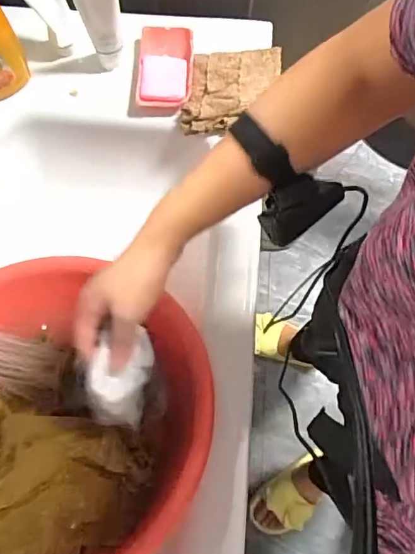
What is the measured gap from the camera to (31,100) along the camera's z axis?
634 mm

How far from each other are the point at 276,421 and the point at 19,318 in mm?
932

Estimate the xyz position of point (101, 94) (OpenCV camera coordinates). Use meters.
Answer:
(-0.146, -0.251, 0.636)

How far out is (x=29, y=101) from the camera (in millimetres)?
635

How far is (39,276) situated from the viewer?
0.61 m

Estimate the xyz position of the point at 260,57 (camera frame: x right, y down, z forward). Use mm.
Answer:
(73, -300, 630)

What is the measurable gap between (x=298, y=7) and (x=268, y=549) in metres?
1.25

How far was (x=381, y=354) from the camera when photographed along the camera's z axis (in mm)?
368

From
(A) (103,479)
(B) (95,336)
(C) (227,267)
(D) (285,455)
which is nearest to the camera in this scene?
(B) (95,336)

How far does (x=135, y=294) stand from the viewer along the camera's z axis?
398 millimetres

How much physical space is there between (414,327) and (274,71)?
1.441ft

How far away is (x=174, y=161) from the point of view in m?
0.67

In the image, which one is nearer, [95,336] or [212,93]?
[95,336]

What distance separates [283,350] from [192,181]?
39.49 inches

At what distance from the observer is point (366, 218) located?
1.47 m

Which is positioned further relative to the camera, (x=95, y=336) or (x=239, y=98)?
(x=239, y=98)

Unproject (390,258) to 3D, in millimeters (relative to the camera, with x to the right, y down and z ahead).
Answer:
(117, -13, 315)

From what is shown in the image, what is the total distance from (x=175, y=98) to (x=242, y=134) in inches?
11.54

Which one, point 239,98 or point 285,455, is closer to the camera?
point 239,98

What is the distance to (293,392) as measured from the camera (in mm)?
1313

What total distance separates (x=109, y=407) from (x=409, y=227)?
275mm

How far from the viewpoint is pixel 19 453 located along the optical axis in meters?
0.45

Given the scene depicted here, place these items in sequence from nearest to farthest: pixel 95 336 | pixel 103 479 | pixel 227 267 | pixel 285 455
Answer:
pixel 95 336
pixel 103 479
pixel 227 267
pixel 285 455
